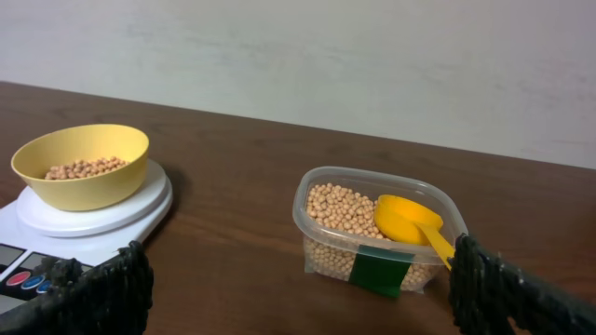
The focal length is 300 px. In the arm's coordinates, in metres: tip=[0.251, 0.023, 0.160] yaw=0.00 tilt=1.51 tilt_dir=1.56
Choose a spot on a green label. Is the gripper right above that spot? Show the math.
Green label: pixel (377, 271)
Going straight down, the gripper lands: below the image
Error right in the image ≈ 0.083 m
Error up in the image ≈ 0.125 m
Image right, in the arm's axes = (cos(yaw), sin(yaw)) = (cos(0.00), sin(0.00)) = (1.000, 0.000)
Image up, in the arm's axes = (-sin(yaw), cos(yaw)) = (0.000, 1.000)
Move = error right × image right + error up × image up = 0.083 × (1.000, 0.000) + 0.125 × (0.000, 1.000) = (0.083, 0.125) m
New position = tip + move = (0.251, 0.023) + (0.083, 0.125) = (0.334, 0.148) m
Length of the move = √(0.083² + 0.125²) = 0.150 m
Lined up (within 0.02 m)? 0.150 ≥ 0.02, so no
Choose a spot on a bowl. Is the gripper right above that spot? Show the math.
Bowl: pixel (82, 166)
Going straight down, the gripper lands: below the image
Error right in the image ≈ -0.228 m
Error up in the image ≈ 0.221 m
Image right, in the arm's axes = (cos(yaw), sin(yaw)) = (cos(0.00), sin(0.00)) = (1.000, 0.000)
Image up, in the arm's axes = (-sin(yaw), cos(yaw)) = (0.000, 1.000)
Move = error right × image right + error up × image up = -0.228 × (1.000, 0.000) + 0.221 × (0.000, 1.000) = (-0.228, 0.221) m
New position = tip + move = (0.251, 0.023) + (-0.228, 0.221) = (0.023, 0.244) m
Length of the move = √((-0.228)² + 0.221²) = 0.318 m
Lined up (within 0.02 m)? 0.318 ≥ 0.02, so no
